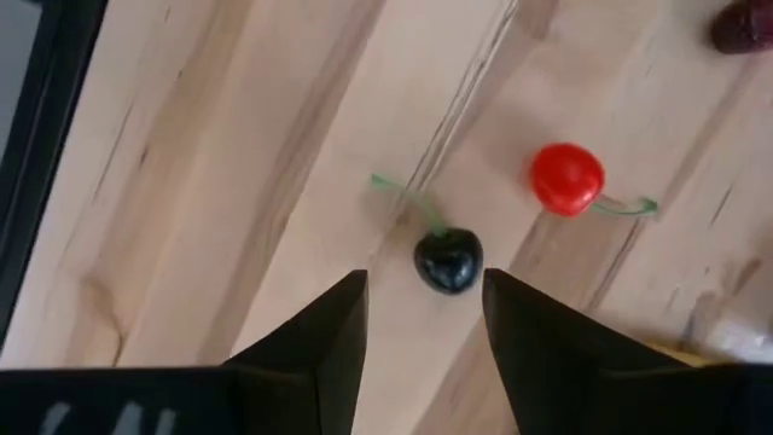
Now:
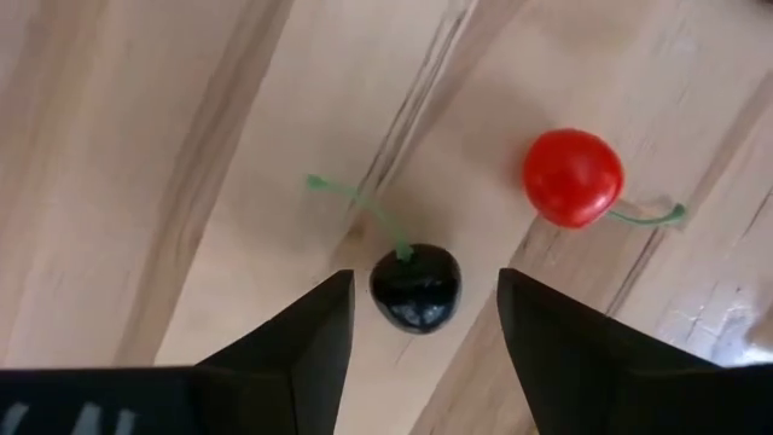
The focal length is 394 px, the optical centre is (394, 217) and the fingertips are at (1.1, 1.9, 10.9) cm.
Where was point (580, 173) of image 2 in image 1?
[571, 175]
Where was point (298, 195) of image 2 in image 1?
[362, 190]
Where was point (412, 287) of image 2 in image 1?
[446, 257]
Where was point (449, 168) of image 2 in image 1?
[475, 172]
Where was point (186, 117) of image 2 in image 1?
[285, 128]
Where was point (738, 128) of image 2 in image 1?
[699, 143]
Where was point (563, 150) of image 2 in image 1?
[559, 158]
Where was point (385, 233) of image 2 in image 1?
[425, 219]
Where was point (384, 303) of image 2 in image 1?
[424, 268]
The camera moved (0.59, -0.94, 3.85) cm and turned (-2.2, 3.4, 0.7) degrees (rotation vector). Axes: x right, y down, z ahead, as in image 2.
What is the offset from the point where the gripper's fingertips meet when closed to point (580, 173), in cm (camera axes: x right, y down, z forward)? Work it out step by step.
Same point in image 1: (571, 175)
Lens distortion: small
Without the rotation = (571, 175) rotated by (2.2, -3.4, -0.7) degrees = (544, 159)
Disparity in x = 544 - 580 = -36 px
Pixels from centre = 544 - 394 = 150 px
Depth = (focal length * move right - pixels from centre * move ahead) / disparity = (394 * 0.59 - 150 * 3.85) / (-36) = (232.46 - 577.5) / (-36) = -345.04 / (-36) = 9.6 cm
Right of the camera = (x - centre x) * depth / focal length = (580 - 394) * 9.6 / 394 = 4.5 cm
Down from the camera = (y - centre y) * depth / focal length = (173 - 217) * 9.6 / 394 = -1.1 cm
Offset = (right, down, depth) - fingertips = (4.5, -1.1, 9.6) - (1.1, 1.9, 10.9) = (3.4, -3.0, -1.3) cm
Between the fingers? no
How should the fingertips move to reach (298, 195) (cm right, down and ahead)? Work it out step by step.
Same point in image 1: (362, 190)
Lens distortion: small
Without the rotation = (362, 190) rotated by (2.2, -3.4, -0.7) degrees = (338, 175)
Disparity in x = 338 - 298 = 40 px
Pixels from centre = 338 - 394 = -56 px
Depth = (focal length * move right - pixels from centre * move ahead) / disparity = (394 * 0.59 - (-56) * 3.85) / 40 = (232.46 - (-215.6)) / 40 = 448.06 / 40 = 11.2 cm
Right of the camera = (x - centre x) * depth / focal length = (298 - 394) * 11.2 / 394 = -2.7 cm
Down from the camera = (y - centre y) * depth / focal length = (195 - 217) * 11.2 / 394 = -0.6 cm
Offset = (right, down, depth) - fingertips = (-2.7, -0.6, 11.2) - (1.1, 1.9, 10.9) = (-3.8, -2.5, 0.3) cm
Between the fingers? no
